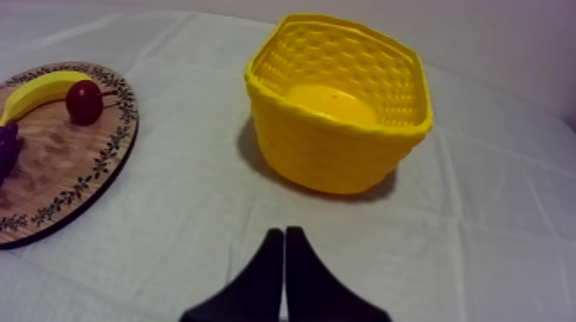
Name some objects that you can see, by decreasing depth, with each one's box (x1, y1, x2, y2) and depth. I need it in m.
1. yellow plastic basket: [245, 14, 433, 194], 0.452 m
2. yellow banana: [0, 71, 91, 126], 0.335 m
3. red cherry: [66, 80, 104, 126], 0.320 m
4. round wooden plate: [0, 62, 139, 248], 0.289 m

